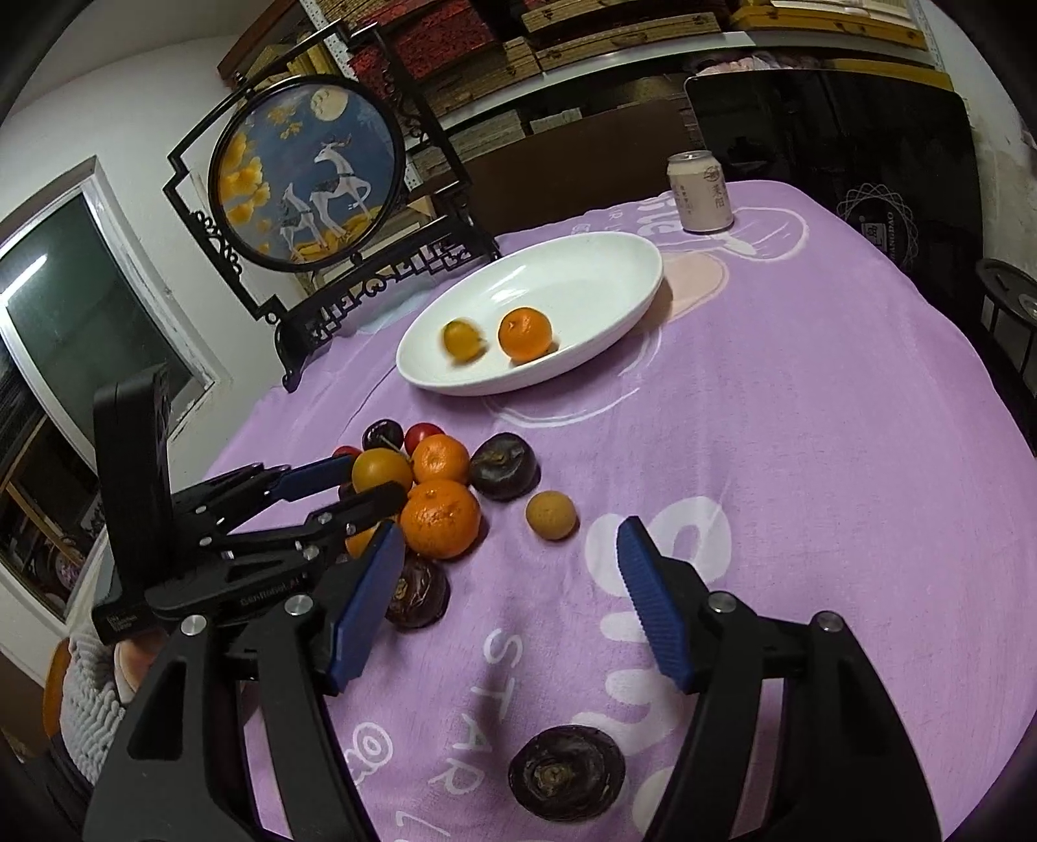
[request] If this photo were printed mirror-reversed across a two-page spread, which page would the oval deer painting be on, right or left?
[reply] Right.
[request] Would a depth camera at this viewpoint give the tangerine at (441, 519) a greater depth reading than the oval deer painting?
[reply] No.
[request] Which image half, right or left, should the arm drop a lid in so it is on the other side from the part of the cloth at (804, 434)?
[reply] Left.
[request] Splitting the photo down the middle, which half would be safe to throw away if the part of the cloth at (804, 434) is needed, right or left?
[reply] Left.
